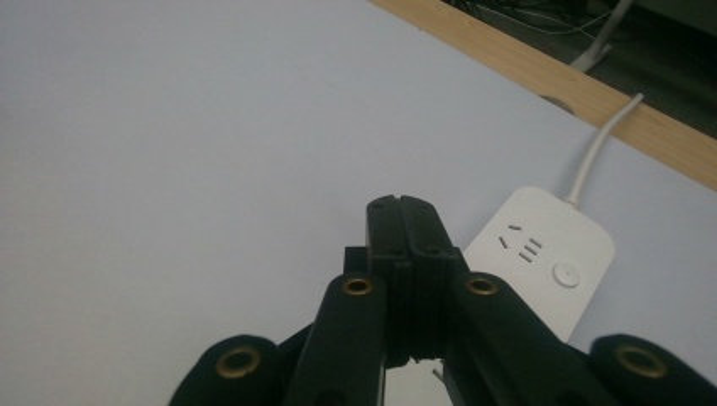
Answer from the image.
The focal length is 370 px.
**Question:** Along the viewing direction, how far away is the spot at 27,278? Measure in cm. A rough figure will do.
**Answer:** 21

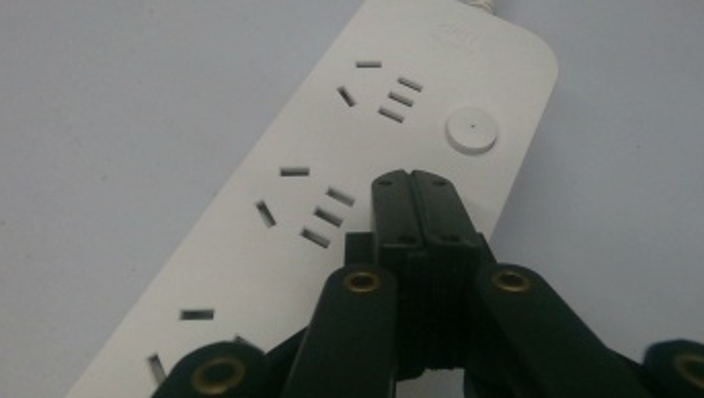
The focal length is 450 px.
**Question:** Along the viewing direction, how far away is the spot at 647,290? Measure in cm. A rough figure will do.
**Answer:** 14

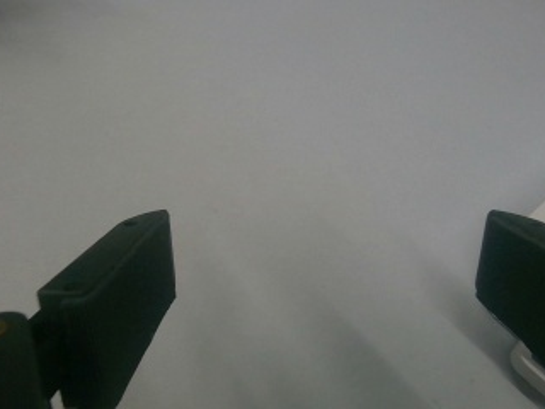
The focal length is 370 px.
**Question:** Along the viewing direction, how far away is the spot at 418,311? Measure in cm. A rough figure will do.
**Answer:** 13

